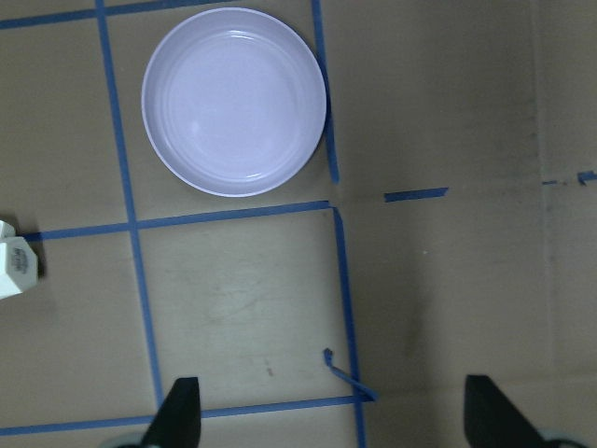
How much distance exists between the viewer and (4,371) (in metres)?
0.525

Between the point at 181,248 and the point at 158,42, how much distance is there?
0.234 meters

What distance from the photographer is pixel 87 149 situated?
0.495 metres

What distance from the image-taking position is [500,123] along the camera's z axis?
0.491 m

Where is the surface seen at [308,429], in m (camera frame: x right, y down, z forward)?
(0.007, 0.255, 0.532)

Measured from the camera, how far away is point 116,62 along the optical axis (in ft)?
1.587

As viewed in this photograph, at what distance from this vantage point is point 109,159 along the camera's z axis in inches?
19.52

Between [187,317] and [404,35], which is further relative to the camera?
[187,317]

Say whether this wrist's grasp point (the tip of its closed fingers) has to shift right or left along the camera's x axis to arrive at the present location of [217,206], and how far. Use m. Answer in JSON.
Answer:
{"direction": "left", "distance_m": 0.110}

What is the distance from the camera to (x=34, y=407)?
53.0 cm

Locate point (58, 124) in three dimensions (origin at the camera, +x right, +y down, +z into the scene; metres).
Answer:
(-0.279, -0.113, 0.491)

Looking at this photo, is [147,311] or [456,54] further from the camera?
[147,311]

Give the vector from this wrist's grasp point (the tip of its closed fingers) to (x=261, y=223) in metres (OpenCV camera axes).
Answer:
(-0.060, -0.058, 0.344)

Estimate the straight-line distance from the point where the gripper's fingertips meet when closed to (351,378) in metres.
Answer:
0.388

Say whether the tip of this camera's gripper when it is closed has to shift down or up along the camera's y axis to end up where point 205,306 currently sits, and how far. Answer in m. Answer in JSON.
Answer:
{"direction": "down", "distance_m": 0.041}

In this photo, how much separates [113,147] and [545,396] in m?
0.596

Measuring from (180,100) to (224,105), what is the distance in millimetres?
49

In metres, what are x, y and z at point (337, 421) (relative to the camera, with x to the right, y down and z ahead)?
(0.043, 0.243, 0.530)

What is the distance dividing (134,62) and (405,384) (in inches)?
19.36

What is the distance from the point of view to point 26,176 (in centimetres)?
49.8

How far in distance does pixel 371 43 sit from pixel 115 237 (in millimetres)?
369

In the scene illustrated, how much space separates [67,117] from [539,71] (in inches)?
21.14

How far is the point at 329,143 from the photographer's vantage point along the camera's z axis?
1.617ft

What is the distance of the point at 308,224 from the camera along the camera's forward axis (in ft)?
1.654

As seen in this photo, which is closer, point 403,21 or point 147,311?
point 403,21
